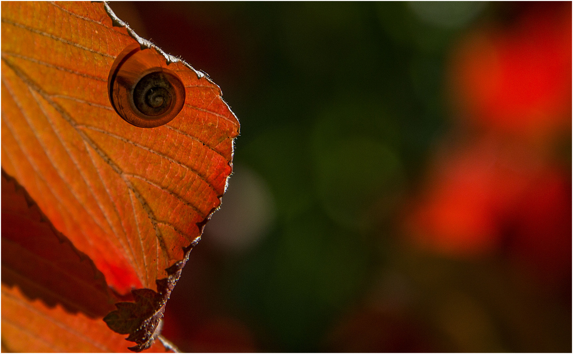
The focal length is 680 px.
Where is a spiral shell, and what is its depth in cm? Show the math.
Position in the image: (144, 88)
Edge pixels: (120, 52), (167, 122)
Span in the image = √((167 - 120)² + (122 - 52)²) = 84 px
True span ≈ 1.5 cm
Distance = focal length · true span / span in the image = 680 · 1.5 / 84 = 12.1 cm
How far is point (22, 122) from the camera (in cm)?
12.5
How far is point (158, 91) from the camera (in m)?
0.121
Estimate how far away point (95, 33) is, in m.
0.123
